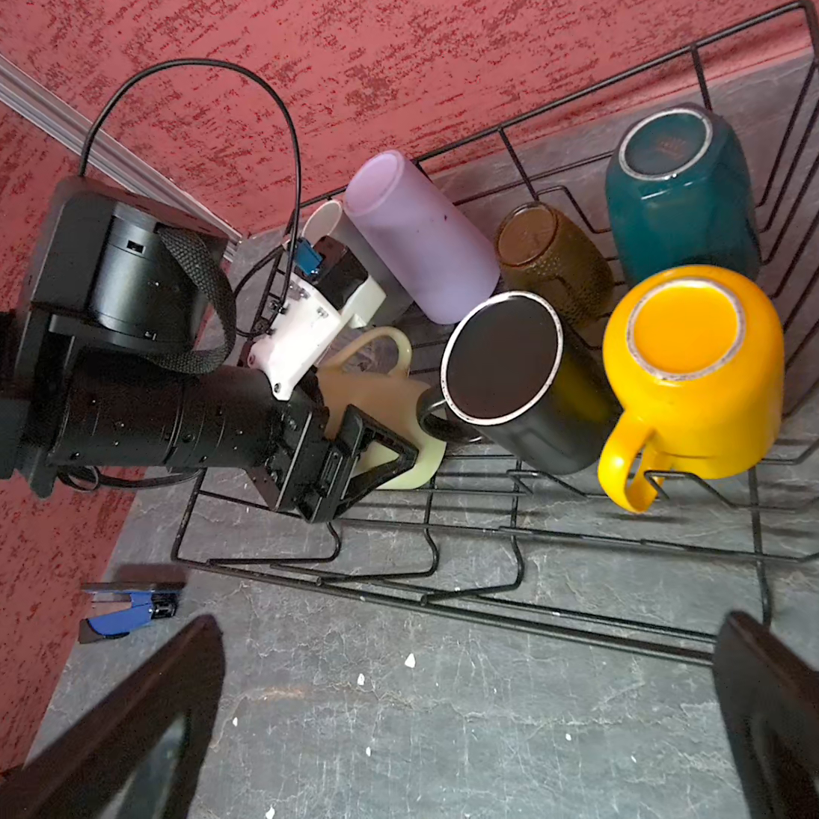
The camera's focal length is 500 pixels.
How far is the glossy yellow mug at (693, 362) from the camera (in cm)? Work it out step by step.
Physical size ≈ 10.1 cm
Edge pixels: (688, 471), (698, 265)
Apparent size = √((698 - 688)² + (471 - 265)²) = 206 px
Depth = focal length · physical size / apparent size = 500 · 10.1 / 206 = 24.5 cm
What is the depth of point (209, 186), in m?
0.779
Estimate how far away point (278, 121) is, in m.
0.625
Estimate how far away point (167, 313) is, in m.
0.234
